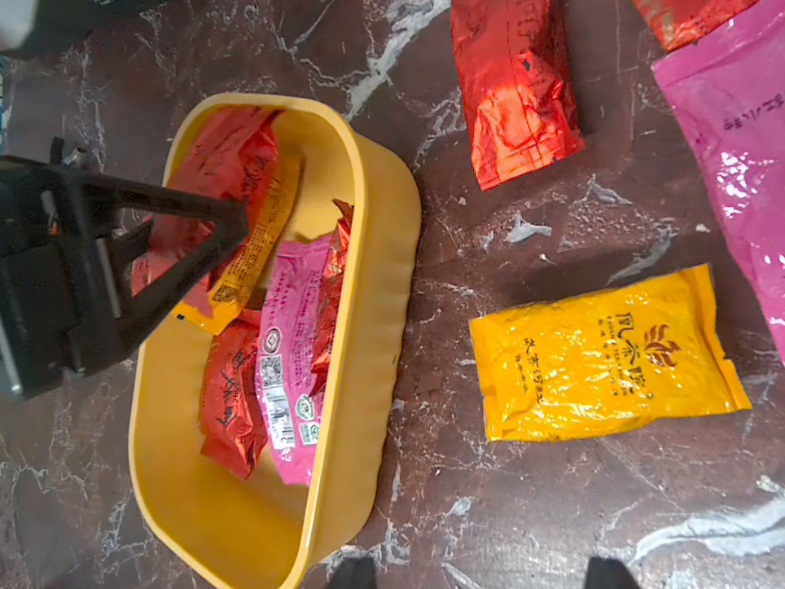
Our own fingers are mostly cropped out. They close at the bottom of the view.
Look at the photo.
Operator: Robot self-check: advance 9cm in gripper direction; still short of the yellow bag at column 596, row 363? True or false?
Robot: True
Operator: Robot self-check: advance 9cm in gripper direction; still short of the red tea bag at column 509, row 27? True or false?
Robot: True
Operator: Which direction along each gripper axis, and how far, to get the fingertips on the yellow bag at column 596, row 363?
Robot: Move the gripper 5cm right, 4cm down and 12cm forward.
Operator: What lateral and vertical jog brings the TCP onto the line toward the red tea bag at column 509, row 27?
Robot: You'd go 1cm right and 7cm up.
